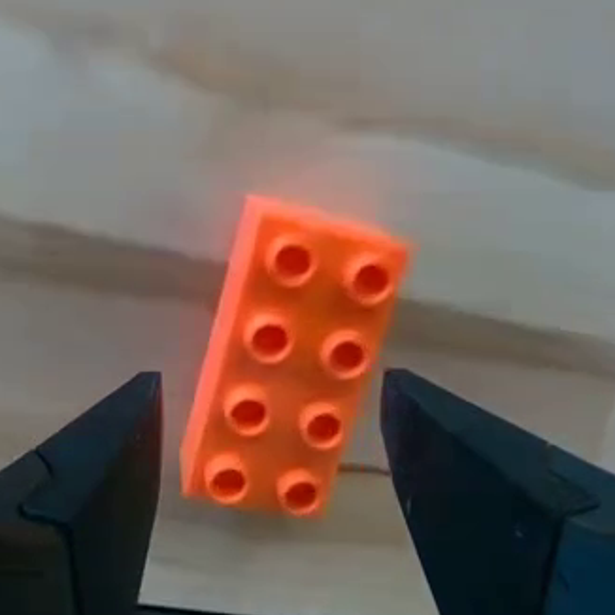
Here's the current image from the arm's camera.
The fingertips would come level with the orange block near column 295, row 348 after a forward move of 1.7 cm.
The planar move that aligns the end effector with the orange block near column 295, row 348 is 0.4 cm to the right and 0.1 cm up.
